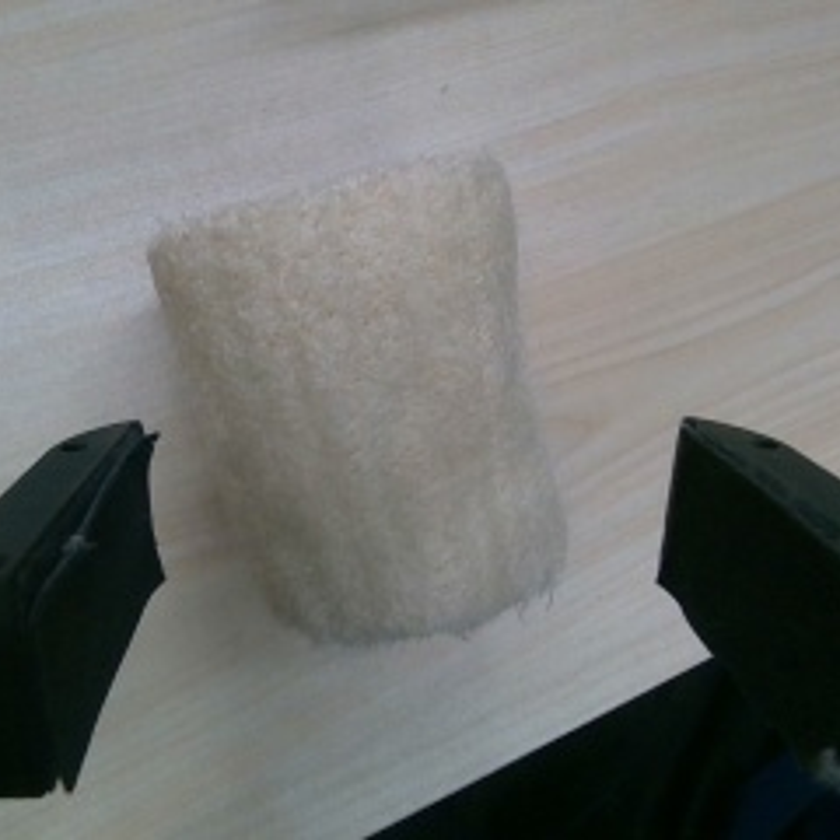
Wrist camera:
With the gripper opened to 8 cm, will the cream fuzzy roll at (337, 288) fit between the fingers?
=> yes
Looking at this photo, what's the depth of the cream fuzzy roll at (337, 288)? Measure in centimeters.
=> 11.5
